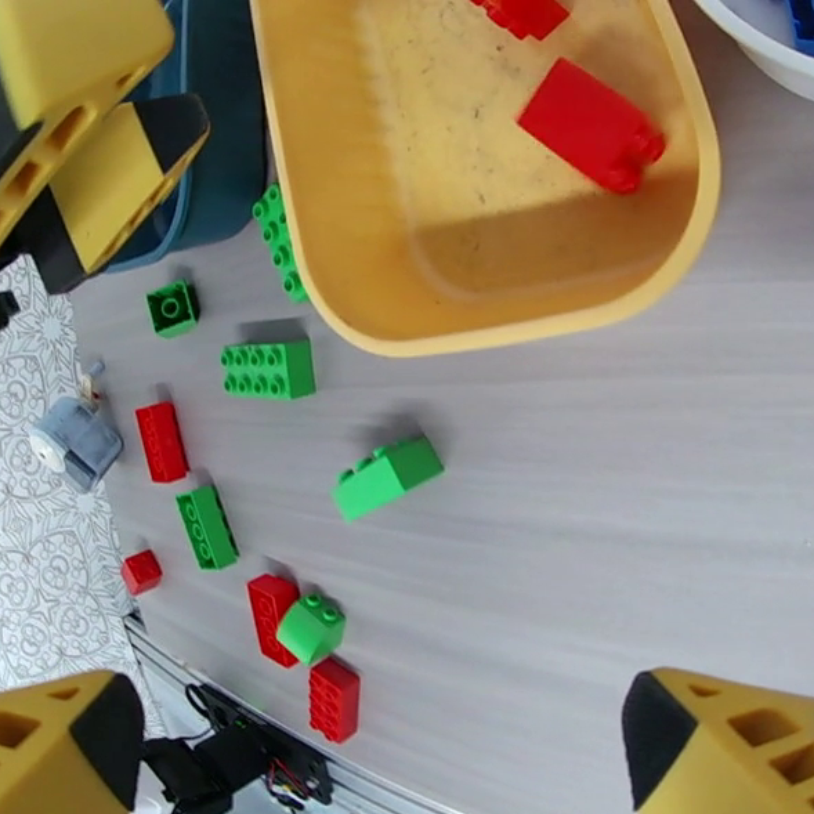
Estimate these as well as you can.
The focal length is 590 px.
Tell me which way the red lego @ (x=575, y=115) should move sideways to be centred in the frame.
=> Left.
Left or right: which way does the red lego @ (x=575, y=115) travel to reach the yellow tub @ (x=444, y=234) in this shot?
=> Left.
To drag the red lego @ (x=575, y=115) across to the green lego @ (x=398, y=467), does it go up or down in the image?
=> Down.
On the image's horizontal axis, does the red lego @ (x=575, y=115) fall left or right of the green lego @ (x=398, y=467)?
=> Right.
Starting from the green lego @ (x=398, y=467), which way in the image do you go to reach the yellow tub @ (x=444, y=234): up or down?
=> Up.
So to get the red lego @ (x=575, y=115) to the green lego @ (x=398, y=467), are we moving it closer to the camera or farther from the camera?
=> Farther.
